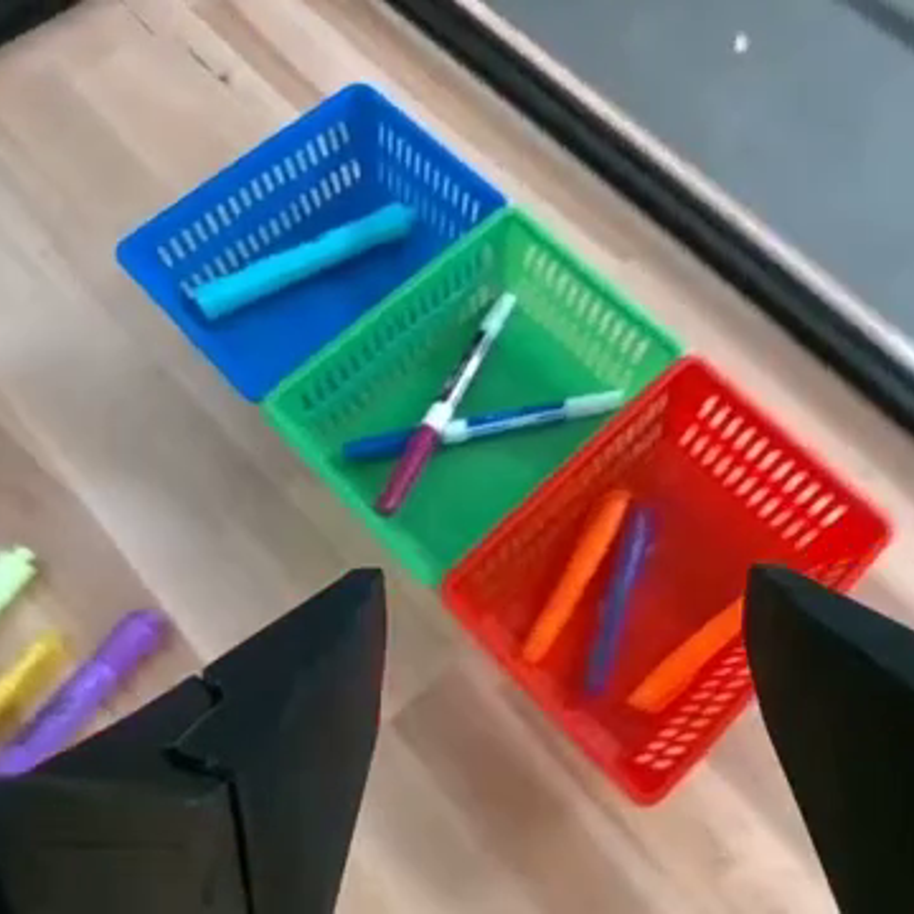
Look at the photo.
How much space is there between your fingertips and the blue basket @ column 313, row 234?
About 38.0cm.
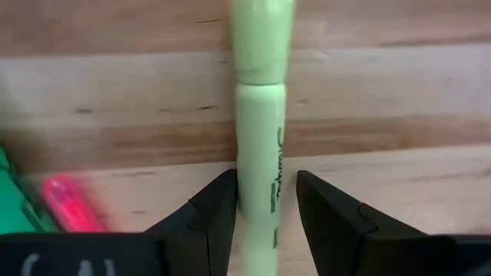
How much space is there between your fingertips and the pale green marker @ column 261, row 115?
About 4.0cm.
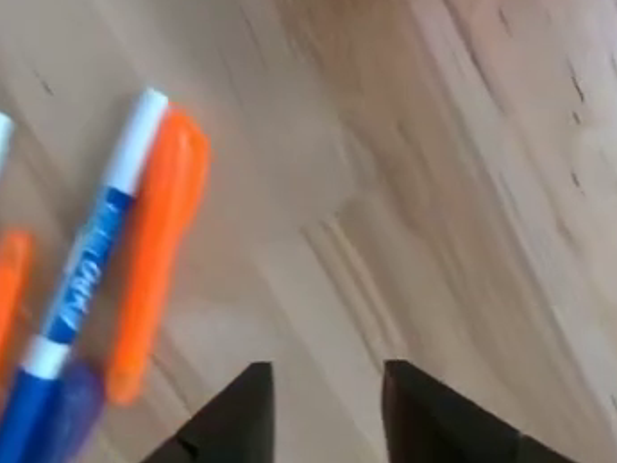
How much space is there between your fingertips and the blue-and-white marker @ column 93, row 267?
About 9.1cm.
